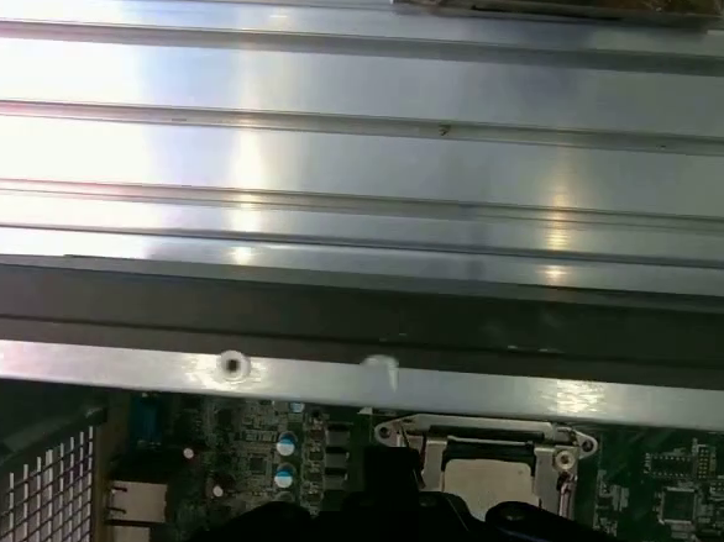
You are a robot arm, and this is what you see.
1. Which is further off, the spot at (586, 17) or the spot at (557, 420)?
The spot at (586, 17).
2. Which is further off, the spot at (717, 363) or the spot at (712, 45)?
The spot at (712, 45).
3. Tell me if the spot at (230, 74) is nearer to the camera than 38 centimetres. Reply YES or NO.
YES.
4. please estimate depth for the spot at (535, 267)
25.2 centimetres.
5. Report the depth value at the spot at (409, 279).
24.9 centimetres.
